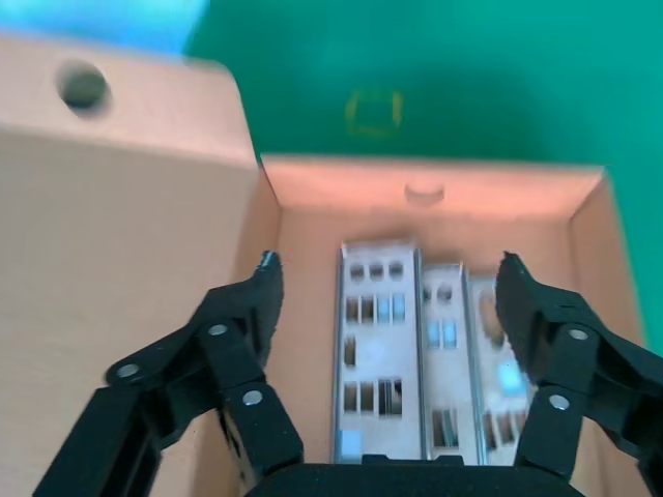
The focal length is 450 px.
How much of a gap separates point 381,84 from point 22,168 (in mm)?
224

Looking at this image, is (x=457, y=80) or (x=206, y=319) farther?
(x=457, y=80)

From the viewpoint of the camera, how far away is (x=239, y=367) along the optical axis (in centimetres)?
10.4

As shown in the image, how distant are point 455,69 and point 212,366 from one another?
296 millimetres

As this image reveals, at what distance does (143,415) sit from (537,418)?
3.18 inches

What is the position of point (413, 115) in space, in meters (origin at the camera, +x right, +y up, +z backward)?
(0.058, 0.093, -0.311)

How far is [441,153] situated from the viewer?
0.976ft

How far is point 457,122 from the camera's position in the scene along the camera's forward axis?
30.6 cm

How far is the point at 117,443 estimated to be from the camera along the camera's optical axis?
8.5 centimetres

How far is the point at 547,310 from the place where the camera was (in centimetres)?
12.2

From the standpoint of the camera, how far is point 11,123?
24.9 cm

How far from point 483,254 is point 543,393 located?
188 mm

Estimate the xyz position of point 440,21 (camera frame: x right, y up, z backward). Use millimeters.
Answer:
(86, 178, -347)

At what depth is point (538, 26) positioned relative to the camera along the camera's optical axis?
0.339 metres

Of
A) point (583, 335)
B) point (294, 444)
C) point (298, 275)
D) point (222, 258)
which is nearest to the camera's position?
point (294, 444)

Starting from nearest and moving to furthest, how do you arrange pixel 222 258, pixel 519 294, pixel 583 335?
1. pixel 583 335
2. pixel 519 294
3. pixel 222 258

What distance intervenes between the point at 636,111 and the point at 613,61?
0.047 meters

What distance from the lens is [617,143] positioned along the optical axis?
292 mm

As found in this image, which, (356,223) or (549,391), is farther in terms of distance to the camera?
(356,223)

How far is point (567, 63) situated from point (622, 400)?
30.1 centimetres

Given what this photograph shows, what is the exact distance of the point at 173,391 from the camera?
10.8 centimetres

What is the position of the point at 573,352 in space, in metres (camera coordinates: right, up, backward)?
(0.059, -0.025, -0.104)

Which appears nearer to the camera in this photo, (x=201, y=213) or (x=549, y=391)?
(x=549, y=391)
